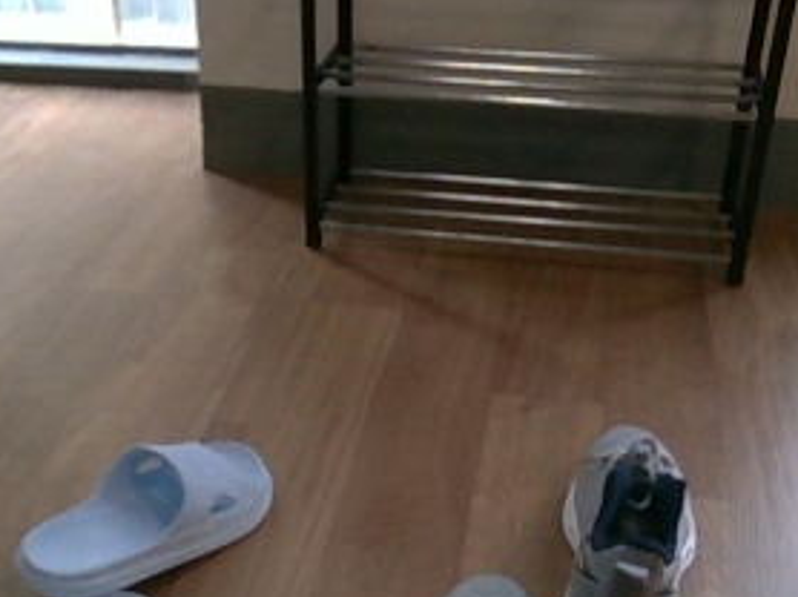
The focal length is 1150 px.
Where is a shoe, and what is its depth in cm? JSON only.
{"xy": [632, 529], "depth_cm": 73.3}
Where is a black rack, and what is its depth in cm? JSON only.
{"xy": [650, 219], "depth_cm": 142.5}
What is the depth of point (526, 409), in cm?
105.3
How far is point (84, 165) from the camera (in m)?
1.609
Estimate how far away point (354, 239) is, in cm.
138.0
